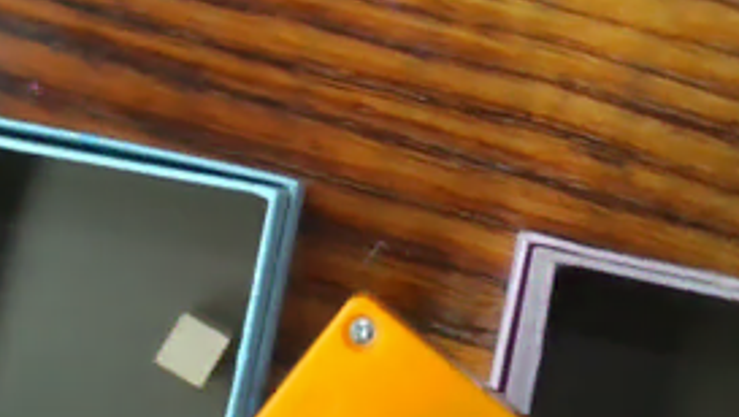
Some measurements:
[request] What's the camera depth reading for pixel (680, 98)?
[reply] approx. 44.4 centimeters
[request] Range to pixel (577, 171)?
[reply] approx. 44.6 centimeters
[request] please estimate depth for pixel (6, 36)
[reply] approx. 45.4 centimeters
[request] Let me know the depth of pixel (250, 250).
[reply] approx. 44.6 centimeters
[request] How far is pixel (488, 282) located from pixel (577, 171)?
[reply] approx. 5.2 centimeters
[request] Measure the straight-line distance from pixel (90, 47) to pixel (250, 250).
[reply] approx. 9.6 centimeters
